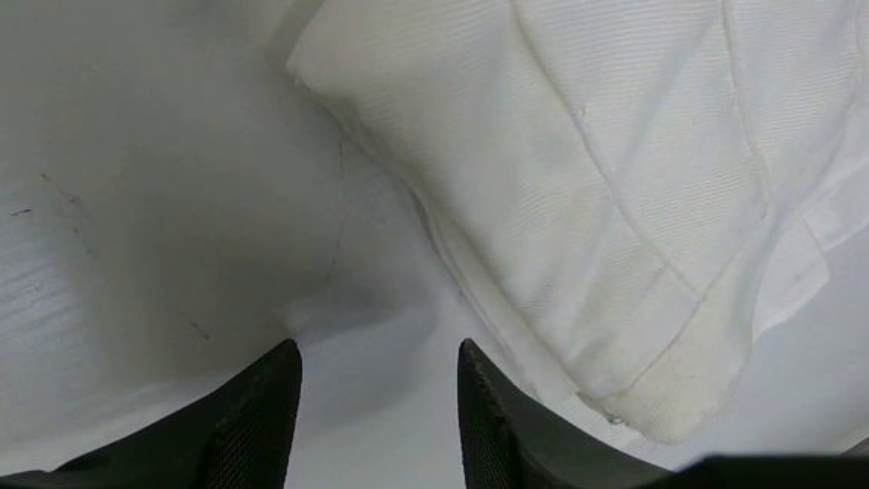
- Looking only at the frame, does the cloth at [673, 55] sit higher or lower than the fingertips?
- higher
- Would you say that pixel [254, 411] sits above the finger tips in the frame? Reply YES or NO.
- NO
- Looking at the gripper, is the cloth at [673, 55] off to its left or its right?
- right
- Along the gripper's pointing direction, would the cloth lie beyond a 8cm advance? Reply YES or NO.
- NO
